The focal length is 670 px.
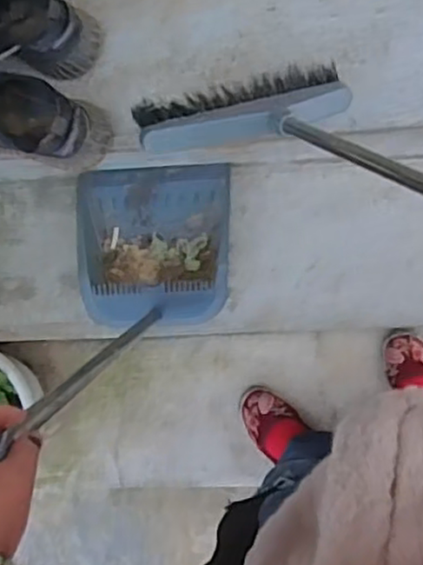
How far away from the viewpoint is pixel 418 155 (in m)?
0.984

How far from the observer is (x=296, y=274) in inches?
41.22

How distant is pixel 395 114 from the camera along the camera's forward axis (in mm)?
865

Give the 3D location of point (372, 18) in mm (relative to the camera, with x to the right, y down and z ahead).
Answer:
(207, -339, 863)

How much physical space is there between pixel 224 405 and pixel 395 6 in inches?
29.09

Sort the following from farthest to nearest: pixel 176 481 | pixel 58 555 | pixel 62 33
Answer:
pixel 58 555 > pixel 176 481 > pixel 62 33

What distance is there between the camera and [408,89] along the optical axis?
0.865m

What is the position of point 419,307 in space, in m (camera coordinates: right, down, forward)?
(0.315, 0.037, 1.019)

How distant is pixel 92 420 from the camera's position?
128.9cm

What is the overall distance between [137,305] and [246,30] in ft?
1.355

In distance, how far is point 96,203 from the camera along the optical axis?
3.478 feet

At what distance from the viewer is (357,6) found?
0.866 meters

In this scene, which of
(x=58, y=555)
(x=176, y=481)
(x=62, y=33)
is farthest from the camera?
(x=58, y=555)

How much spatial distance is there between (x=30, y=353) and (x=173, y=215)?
0.463 meters

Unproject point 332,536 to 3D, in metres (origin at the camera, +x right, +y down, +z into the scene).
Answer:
(0.054, 0.114, 0.303)

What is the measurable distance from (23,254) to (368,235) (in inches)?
21.90

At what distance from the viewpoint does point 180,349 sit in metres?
1.268

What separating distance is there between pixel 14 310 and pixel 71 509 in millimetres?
613

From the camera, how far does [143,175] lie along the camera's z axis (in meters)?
1.033

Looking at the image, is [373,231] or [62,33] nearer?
[62,33]

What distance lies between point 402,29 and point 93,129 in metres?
0.420

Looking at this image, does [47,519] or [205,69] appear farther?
[47,519]

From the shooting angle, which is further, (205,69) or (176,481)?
(176,481)
